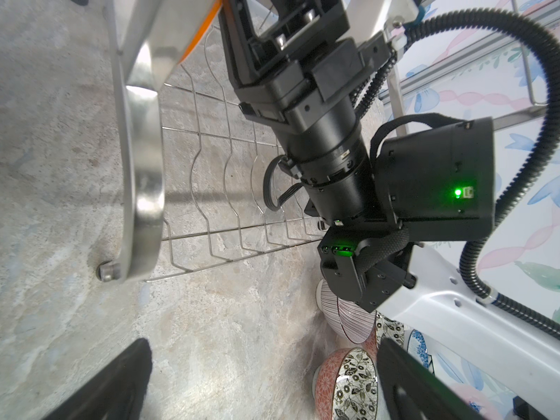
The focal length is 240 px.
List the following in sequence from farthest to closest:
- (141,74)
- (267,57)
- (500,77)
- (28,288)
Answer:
1. (500,77)
2. (28,288)
3. (267,57)
4. (141,74)

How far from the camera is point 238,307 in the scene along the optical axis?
271mm

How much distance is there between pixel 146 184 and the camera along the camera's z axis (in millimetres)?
82

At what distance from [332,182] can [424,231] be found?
0.232ft

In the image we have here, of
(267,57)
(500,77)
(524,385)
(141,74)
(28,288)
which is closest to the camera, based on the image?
(141,74)

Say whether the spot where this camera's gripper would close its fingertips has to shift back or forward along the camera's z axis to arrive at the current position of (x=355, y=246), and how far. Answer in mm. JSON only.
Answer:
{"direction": "forward", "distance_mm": 102}

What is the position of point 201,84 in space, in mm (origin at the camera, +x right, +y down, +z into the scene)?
(-95, -140, 279)

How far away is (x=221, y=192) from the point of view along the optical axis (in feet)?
0.911

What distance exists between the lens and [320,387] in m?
0.301

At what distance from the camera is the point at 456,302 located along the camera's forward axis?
20.0 centimetres

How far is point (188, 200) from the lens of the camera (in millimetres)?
247

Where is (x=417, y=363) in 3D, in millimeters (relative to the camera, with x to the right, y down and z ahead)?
(46, 49, 81)

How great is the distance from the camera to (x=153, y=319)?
206 millimetres

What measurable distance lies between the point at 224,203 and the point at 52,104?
16.7 cm

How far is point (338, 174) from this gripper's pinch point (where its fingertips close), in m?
0.126

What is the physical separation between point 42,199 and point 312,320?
1.113 feet

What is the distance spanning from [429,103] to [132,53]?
31.82 inches

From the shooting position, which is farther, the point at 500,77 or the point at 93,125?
the point at 500,77

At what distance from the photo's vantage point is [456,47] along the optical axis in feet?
1.992

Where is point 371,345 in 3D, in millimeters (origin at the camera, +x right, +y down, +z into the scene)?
(145, 204, 381)

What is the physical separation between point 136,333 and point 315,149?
0.674 ft

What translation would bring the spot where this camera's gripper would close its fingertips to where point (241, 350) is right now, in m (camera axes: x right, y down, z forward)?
(-0.039, 0.098, 0.173)

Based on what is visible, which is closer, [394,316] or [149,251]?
[149,251]

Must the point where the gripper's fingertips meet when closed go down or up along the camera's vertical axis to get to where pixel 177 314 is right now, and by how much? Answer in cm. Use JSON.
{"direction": "down", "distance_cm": 4.2}

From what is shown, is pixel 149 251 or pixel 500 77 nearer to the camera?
pixel 149 251

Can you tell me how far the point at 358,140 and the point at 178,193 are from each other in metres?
0.178

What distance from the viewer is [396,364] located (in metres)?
0.085
